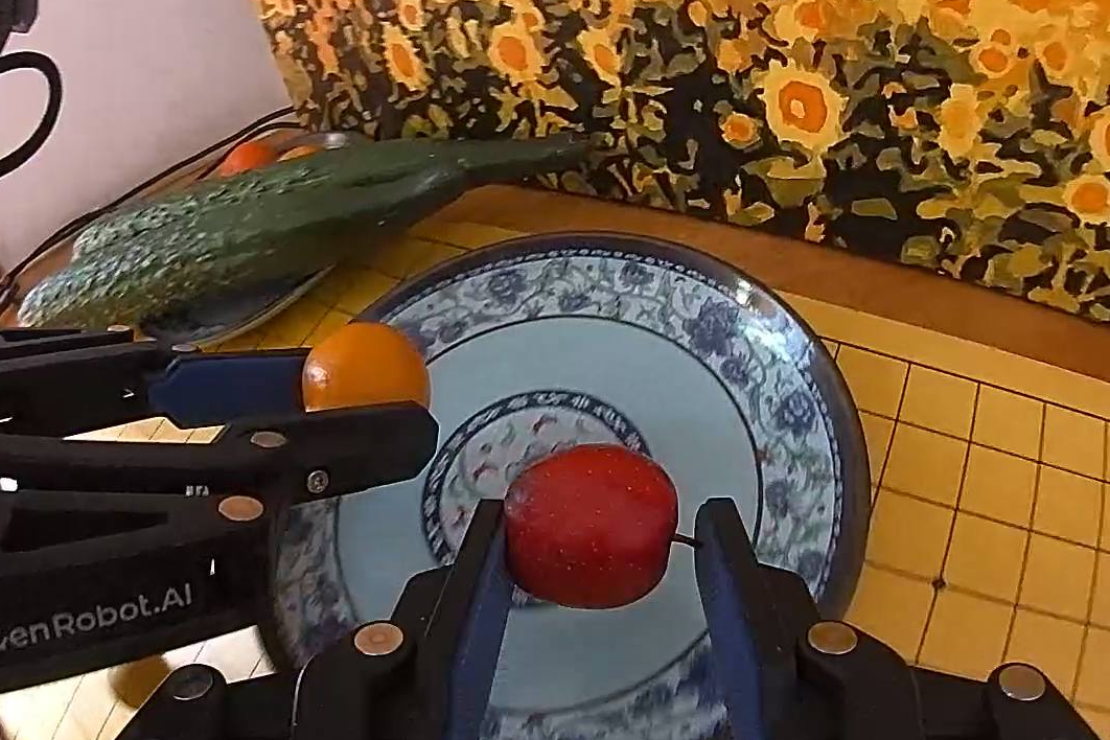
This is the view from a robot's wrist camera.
the red fruit located at (587, 515) width (millimeters) = 29
the orange fruit located at (367, 364) vs the long green bumpy gourd located at (169, 251) nearer = orange fruit
farthest of the blue-patterned plate located at (553, 341) and the red fruit located at (587, 515) = blue-patterned plate
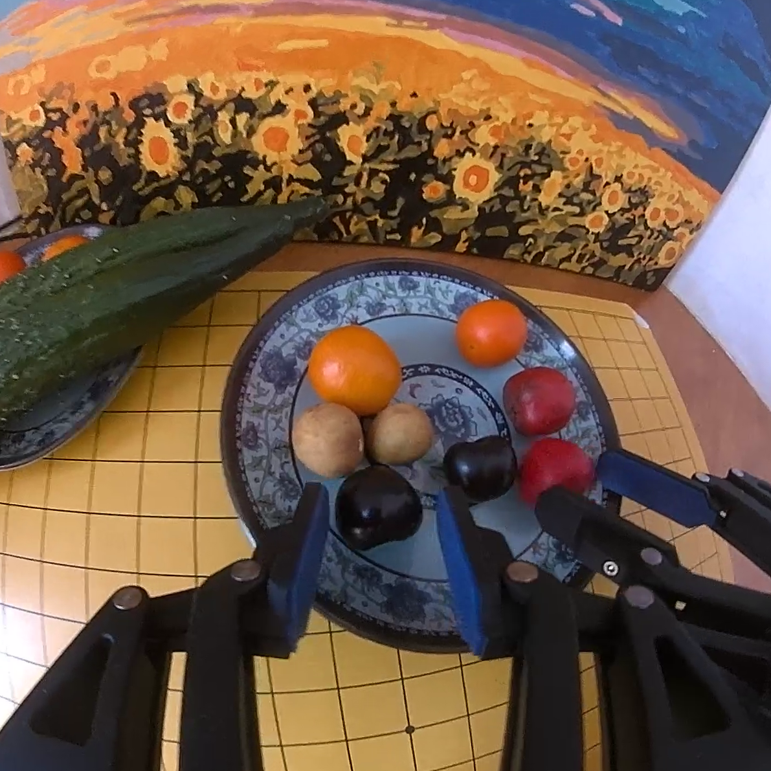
the brown fruit located at (325, 432) width (millimeters) = 24
the sunflower painting vs the brown fruit located at (325, 432) nearer = brown fruit
